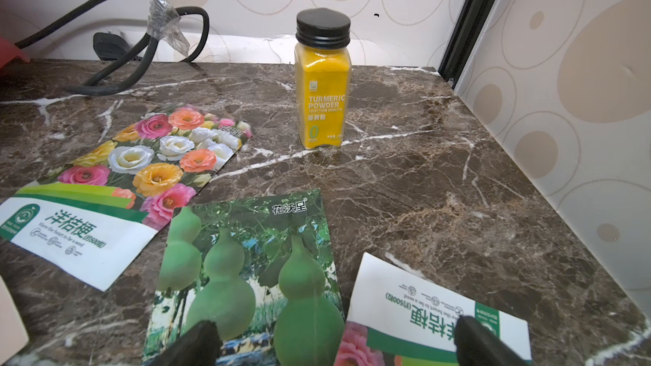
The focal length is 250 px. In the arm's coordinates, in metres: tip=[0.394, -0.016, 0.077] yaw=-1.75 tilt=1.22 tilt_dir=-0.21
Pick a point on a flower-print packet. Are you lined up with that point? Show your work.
Flower-print packet: at (83, 217)
Going straight down, the gripper lands at: (327, 364)
Offset right in the image ≈ -0.185 m
Offset up in the image ≈ 0.082 m
Image right, in the arm's axes = (cos(yaw), sin(yaw)) = (cos(-1.75), sin(-1.75)) = (-0.178, -0.984)
Image up, in the arm's axes = (-sin(yaw), cos(yaw)) = (0.984, -0.178)
Move = offset right * image right + offset up * image up = -0.185 * (-0.178, -0.984) + 0.082 * (0.984, -0.178) = (0.114, 0.167) m
Target = tip + move = (0.394, -0.016) + (0.114, 0.167) = (0.508, 0.151) m
Distance to move = sqrt(0.114^2 + 0.167^2) = 0.202 m
Lined up (within 0.02 m)? 0.202 >= 0.02, so no
